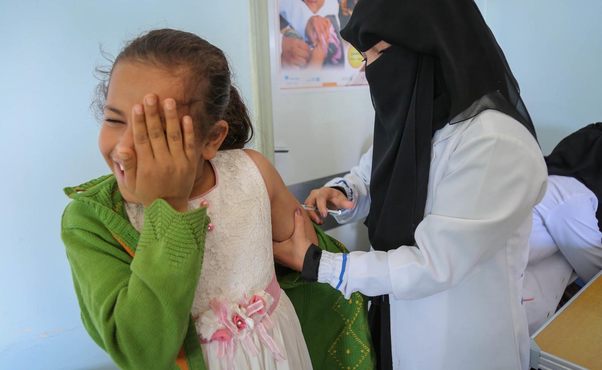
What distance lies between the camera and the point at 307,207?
1331mm

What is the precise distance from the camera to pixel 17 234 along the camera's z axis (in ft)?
4.30

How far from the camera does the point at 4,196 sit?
1273 mm

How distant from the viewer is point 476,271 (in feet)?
3.46

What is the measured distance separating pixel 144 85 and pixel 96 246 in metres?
0.30

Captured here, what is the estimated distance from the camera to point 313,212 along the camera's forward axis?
50.4 inches

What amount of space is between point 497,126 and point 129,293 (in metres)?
0.91

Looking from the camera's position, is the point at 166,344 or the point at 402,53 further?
the point at 402,53

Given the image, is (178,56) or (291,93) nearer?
(178,56)

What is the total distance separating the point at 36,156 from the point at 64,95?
23cm

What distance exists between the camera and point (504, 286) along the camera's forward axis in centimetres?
109

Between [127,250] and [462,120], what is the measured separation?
0.85 metres

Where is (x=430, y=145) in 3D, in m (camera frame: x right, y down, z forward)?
(0.37, -0.11, 1.10)

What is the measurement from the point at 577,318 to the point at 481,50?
1.00 meters

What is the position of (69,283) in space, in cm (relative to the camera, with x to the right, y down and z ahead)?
(-87, 37, 144)

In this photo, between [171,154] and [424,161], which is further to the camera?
[424,161]

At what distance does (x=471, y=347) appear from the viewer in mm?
1125

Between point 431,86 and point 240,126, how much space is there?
1.77 ft

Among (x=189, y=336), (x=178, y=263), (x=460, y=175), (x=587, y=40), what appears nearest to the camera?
(x=178, y=263)

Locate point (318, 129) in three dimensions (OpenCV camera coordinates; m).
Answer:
(0.10, -0.31, 2.15)

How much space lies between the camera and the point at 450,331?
1.12 metres

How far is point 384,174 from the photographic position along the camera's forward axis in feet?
4.04

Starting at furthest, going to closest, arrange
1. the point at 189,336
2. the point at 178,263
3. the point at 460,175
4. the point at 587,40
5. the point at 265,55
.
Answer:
the point at 587,40
the point at 265,55
the point at 460,175
the point at 189,336
the point at 178,263
